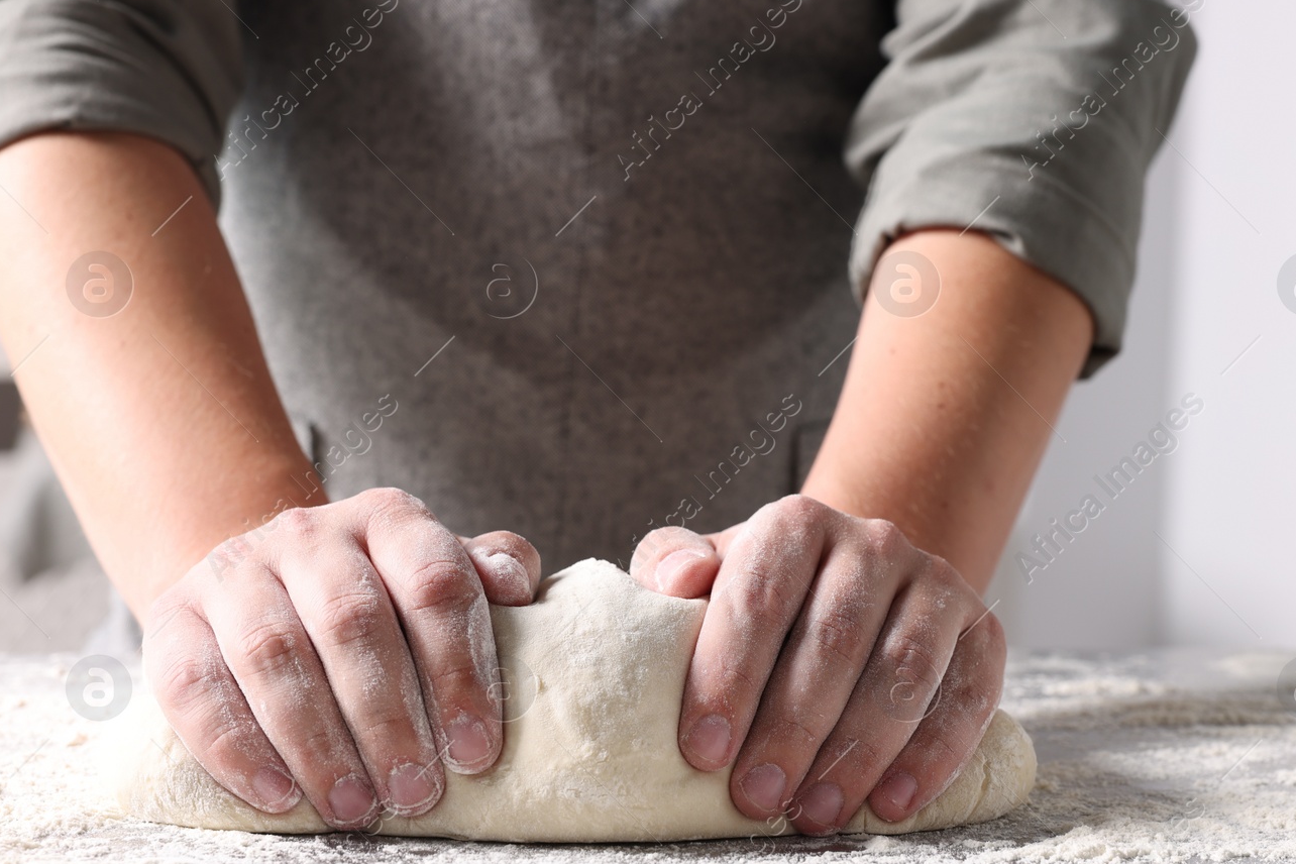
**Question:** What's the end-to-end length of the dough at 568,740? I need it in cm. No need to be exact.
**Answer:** 28

